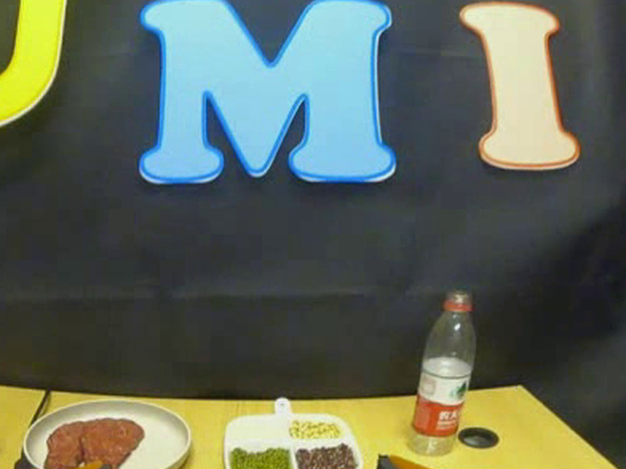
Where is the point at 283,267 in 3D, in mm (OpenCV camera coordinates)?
(-40, 51, 704)

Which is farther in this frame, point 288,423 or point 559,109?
point 559,109

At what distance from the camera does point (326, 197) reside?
69.8 cm

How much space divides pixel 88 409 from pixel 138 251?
25.8 centimetres

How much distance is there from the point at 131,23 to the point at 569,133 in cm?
67.3

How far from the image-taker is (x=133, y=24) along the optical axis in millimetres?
636

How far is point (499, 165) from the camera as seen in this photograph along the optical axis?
713 millimetres

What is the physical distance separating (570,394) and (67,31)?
1.012 m

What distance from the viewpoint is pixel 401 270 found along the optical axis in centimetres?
71.9

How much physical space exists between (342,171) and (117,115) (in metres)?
0.321

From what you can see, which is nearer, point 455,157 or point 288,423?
point 288,423

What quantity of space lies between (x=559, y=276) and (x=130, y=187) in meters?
0.654

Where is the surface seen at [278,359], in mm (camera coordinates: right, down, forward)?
(-47, 205, 718)

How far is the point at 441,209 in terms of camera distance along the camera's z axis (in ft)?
2.340

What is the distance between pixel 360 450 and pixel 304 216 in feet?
1.177

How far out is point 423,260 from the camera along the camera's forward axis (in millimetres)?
720

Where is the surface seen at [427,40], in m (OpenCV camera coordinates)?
(0.174, -0.320, 0.689)

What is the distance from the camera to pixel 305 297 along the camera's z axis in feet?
2.334

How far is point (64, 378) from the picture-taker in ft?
2.251

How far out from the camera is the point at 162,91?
65.2 cm
